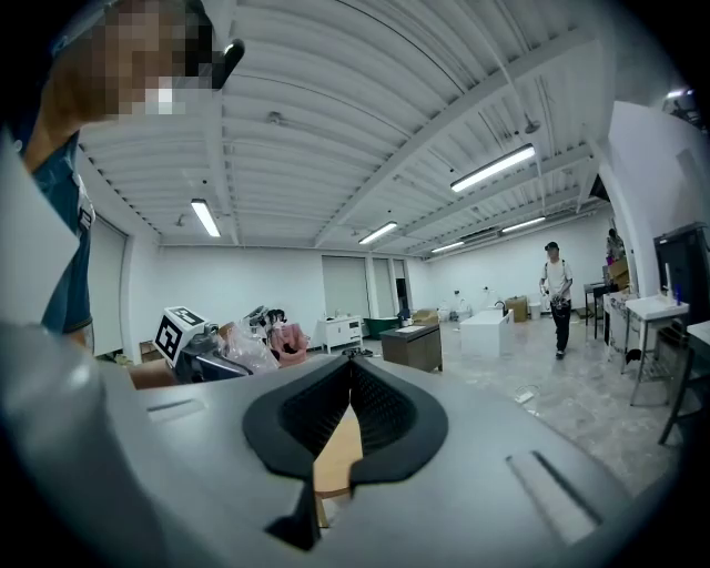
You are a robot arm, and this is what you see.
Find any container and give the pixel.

(250,352)

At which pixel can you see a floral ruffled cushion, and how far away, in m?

I can't spot any floral ruffled cushion.

